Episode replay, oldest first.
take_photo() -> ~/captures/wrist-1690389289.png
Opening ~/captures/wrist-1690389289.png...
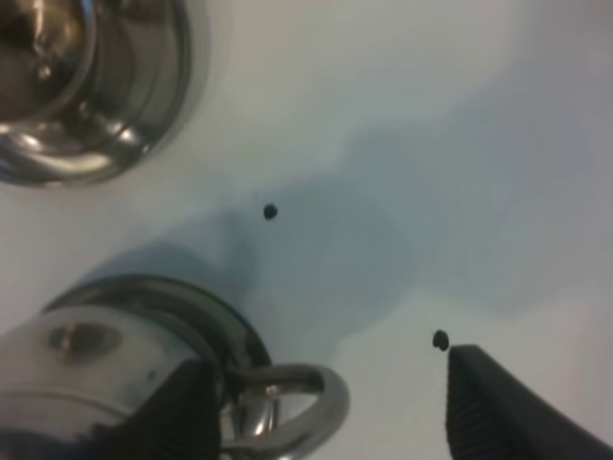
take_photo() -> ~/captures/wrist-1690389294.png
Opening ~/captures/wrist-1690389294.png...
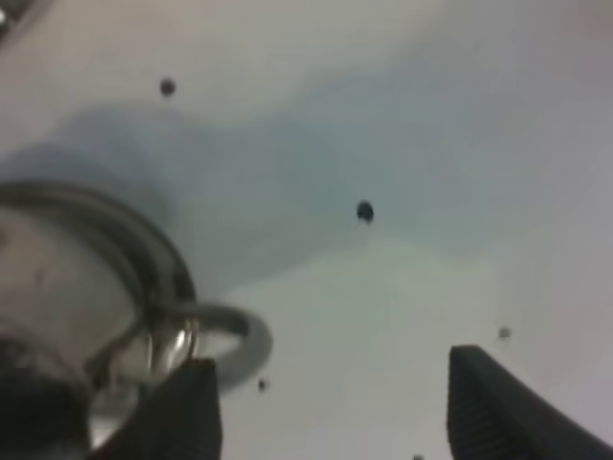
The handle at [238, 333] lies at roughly 202 millimetres from the camera.
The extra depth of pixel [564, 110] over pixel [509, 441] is 112 millimetres.
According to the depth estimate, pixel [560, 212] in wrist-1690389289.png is 208 millimetres from the camera.
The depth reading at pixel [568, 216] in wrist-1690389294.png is 208 millimetres.
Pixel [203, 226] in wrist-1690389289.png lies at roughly 203 millimetres from the camera.
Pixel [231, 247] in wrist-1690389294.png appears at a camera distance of 196 millimetres.
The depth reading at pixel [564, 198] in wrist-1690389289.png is 207 millimetres.
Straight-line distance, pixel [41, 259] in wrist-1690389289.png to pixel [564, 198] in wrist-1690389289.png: 183 millimetres.
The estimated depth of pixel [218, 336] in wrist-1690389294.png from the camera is 201 millimetres.
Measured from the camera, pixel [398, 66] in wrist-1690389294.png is 191 millimetres away.
